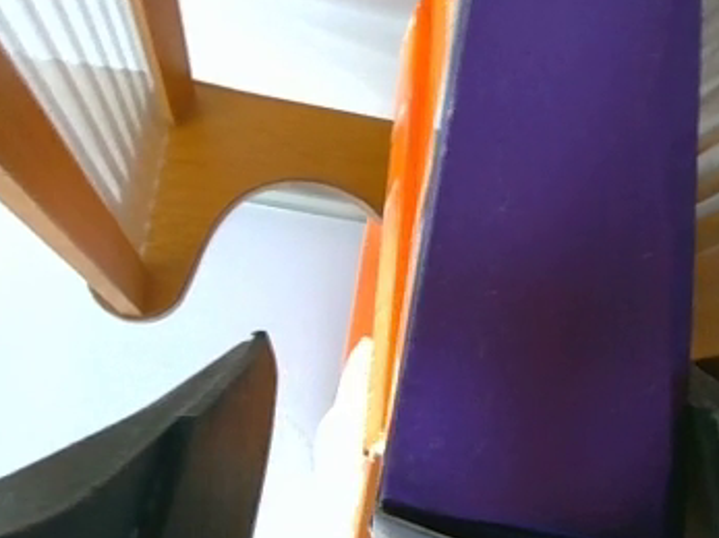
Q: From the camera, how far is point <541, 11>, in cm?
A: I'd say 12.2 centimeters.
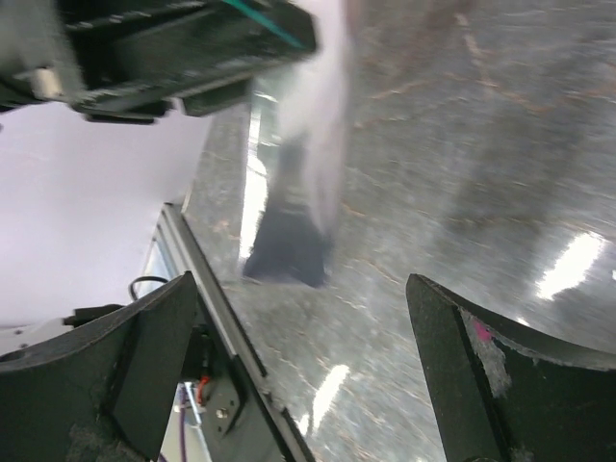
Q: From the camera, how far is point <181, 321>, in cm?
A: I'd say 13.2 centimeters.
